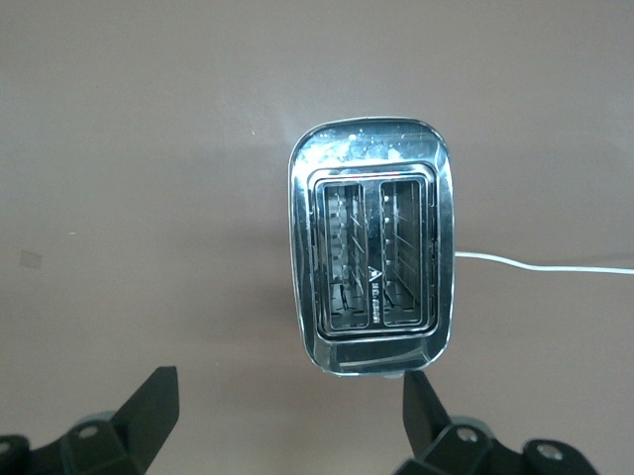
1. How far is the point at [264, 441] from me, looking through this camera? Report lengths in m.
approximately 0.595 m
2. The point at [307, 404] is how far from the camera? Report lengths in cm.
approximately 58.6 cm
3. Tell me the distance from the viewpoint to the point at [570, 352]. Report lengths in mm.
approximately 578 mm
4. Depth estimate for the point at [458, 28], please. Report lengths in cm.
approximately 50.2 cm
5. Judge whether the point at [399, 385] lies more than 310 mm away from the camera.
yes
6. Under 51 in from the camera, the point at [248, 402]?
yes
